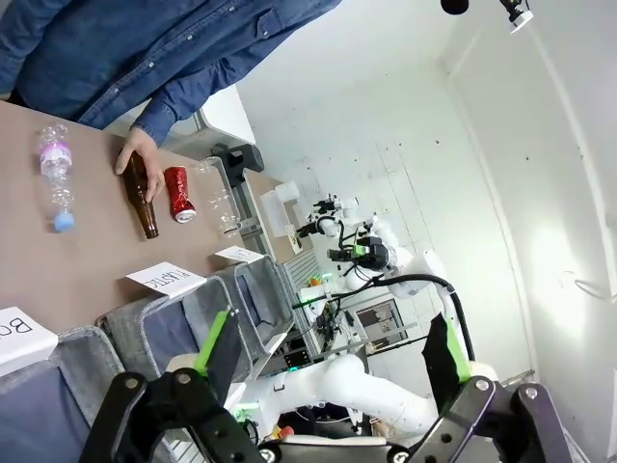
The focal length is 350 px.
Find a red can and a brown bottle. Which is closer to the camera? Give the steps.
Red can: pixel (183, 211), depth ≈ 78.1 cm
Brown bottle: pixel (136, 177), depth ≈ 63.2 cm
Compare the depths: 63.2 < 78.1
Closer to the camera: brown bottle
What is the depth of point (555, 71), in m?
1.78
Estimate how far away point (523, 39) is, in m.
1.95
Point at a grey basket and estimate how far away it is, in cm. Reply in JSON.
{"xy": [254, 282], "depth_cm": 104.0}
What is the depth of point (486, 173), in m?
3.34
